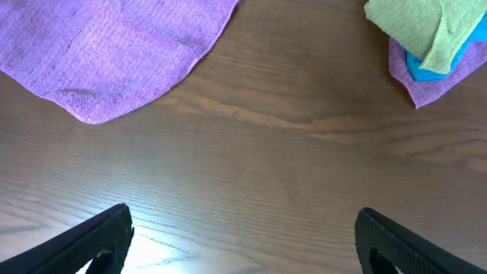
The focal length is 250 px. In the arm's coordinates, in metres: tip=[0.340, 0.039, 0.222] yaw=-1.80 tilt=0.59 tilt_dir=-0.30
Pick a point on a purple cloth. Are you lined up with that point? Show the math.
Purple cloth: at (99, 53)
Where the gripper would land: (233, 191)
Offset right in the picture: about -0.184 m
Offset up in the picture: about 0.183 m
Picture right, in the arm's axes = (cos(yaw), sin(yaw)) = (cos(-1.80), sin(-1.80)) = (-0.227, -0.974)
Picture up, in the arm's axes = (-sin(yaw), cos(yaw)) = (0.974, -0.227)
Move = offset right * picture right + offset up * picture up = -0.184 * (-0.227, -0.974) + 0.183 * (0.974, -0.227) = (0.220, 0.138) m
Goal = tip + move = (0.340, 0.039) + (0.220, 0.138) = (0.560, 0.177) m
Length of the move = sqrt(0.220^2 + 0.138^2) = 0.260 m
Lined up (within 0.02 m)? 0.260 >= 0.02, so no
